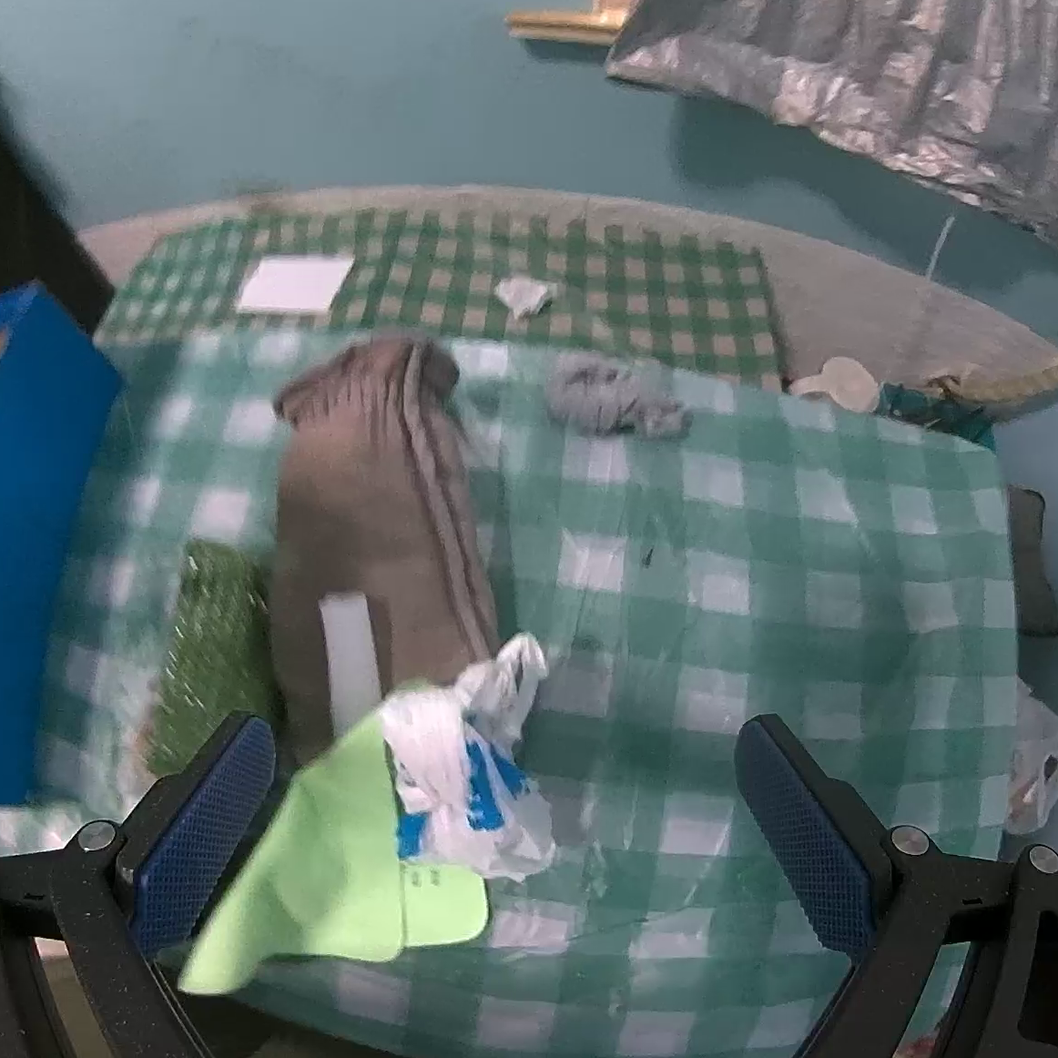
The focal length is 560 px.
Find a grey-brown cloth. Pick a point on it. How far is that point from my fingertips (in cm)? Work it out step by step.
Where the fingertips would meet: at (509, 717), depth ≈ 12.9 cm
Grey-brown cloth: at (381, 493), depth ≈ 22.4 cm
Ahead = object depth - fingertip depth = 22.4 - 12.9 = 9.5 cm
Right of the fingertips ≈ -5.1 cm
Down from the fingertips ≈ -6.5 cm
Straight-line distance = √(ahead² + right² + down²) = √(9.5² + (-5.1)² + (-6.5)²) = 12.6 cm
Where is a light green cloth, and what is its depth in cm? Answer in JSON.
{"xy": [345, 864], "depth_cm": 22.4}
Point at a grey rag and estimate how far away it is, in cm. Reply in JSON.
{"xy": [614, 397], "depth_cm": 26.6}
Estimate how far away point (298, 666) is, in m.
0.224
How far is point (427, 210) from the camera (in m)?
0.777
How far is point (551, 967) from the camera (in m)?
0.211
